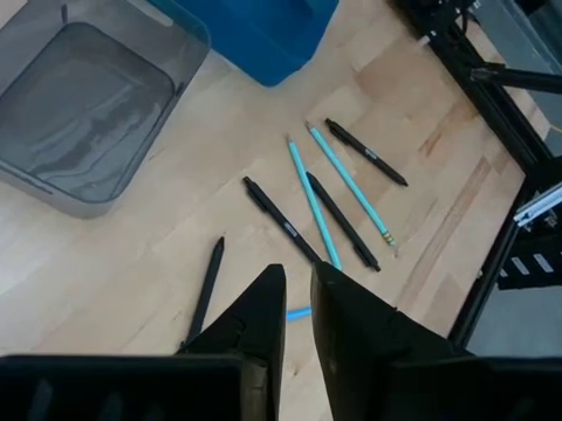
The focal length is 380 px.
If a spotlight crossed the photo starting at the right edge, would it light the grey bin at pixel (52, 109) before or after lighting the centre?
after
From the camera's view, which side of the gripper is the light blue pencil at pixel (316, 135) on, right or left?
right
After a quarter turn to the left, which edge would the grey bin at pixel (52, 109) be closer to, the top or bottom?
bottom
